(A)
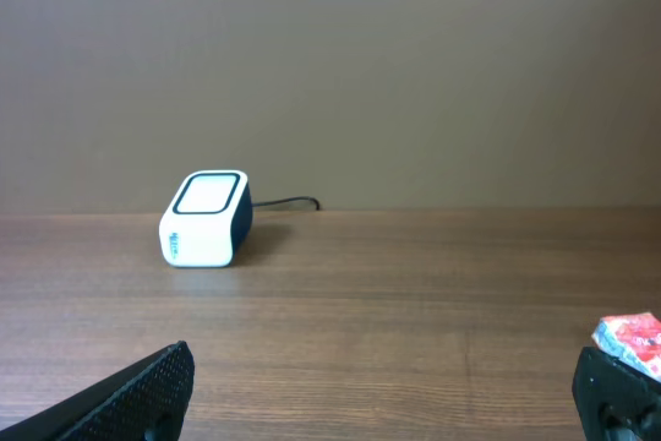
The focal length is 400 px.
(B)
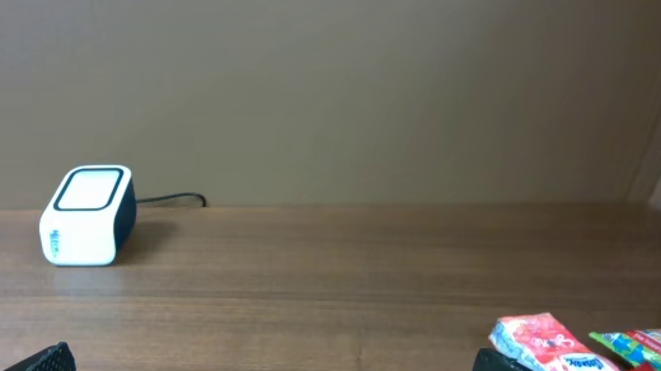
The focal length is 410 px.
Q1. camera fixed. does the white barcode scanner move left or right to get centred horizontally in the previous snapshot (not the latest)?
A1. right

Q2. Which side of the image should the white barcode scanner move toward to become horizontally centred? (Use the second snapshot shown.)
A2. right

